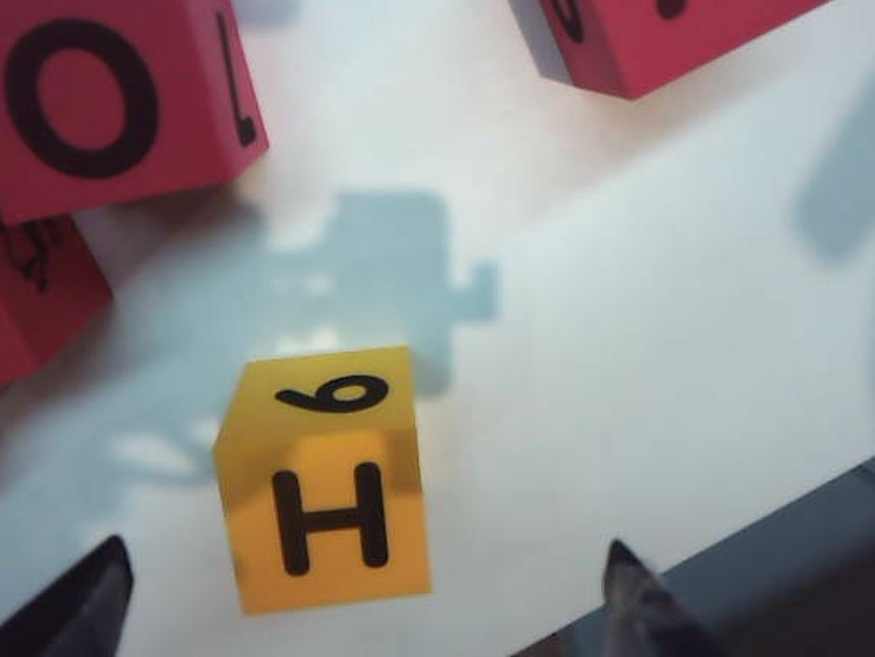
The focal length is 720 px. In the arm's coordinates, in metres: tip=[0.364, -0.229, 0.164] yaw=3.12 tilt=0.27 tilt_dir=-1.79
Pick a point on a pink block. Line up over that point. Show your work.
Pink block: pixel (2, 295)
Where the gripper would land: (383, 301)
Offset right in the image ≈ -0.082 m
Offset up in the image ≈ 0.015 m
Image right, in the arm's axes = (cos(yaw), sin(yaw)) = (cos(3.12), sin(3.12)) = (-1.000, 0.022)
Image up, in the arm's axes = (-sin(yaw), cos(yaw)) = (-0.022, -1.000)
Move = offset right * image right + offset up * image up = -0.082 * (-1.000, 0.022) + 0.015 * (-0.022, -1.000) = (0.082, -0.017) m
Goal = tip + move = (0.364, -0.229) + (0.082, -0.017) = (0.446, -0.246) m
Distance to move = sqrt(0.082^2 + (-0.017)^2) = 0.084 m
Lined up already (within 0.02 m)? 0.084 >= 0.02, so no
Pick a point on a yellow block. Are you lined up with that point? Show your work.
Yellow block: pixel (317, 441)
Where the gripper would land: (383, 301)
Offset right in the image ≈ -0.015 m
Offset up in the image ≈ -0.021 m
Image right, in the arm's axes = (cos(yaw), sin(yaw)) = (cos(3.12), sin(3.12)) = (-1.000, 0.022)
Image up, in the arm's axes = (-sin(yaw), cos(yaw)) = (-0.022, -1.000)
Move = offset right * image right + offset up * image up = -0.015 * (-1.000, 0.022) + (-0.021) * (-0.022, -1.000) = (0.015, 0.021) m
Goal = tip + move = (0.364, -0.229) + (0.015, 0.021) = (0.379, -0.208) m
Distance to move = sqrt(0.015^2 + 0.021^2) = 0.026 m
Lined up (within 0.02 m)? 0.026 >= 0.02, so no
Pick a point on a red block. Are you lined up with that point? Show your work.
Red block: pixel (91, 53)
Where the gripper would land: (383, 301)
Offset right in the image ≈ -0.056 m
Offset up in the image ≈ 0.066 m
Image right, in the arm's axes = (cos(yaw), sin(yaw)) = (cos(3.12), sin(3.12)) = (-1.000, 0.022)
Image up, in the arm's axes = (-sin(yaw), cos(yaw)) = (-0.022, -1.000)
Move = offset right * image right + offset up * image up = -0.056 * (-1.000, 0.022) + 0.066 * (-0.022, -1.000) = (0.055, -0.067) m
Goal = tip + move = (0.364, -0.229) + (0.055, -0.067) = (0.419, -0.296) m
Distance to move = sqrt(0.055^2 + (-0.067)^2) = 0.087 m
Lined up (within 0.02 m)? 0.087 >= 0.02, so no
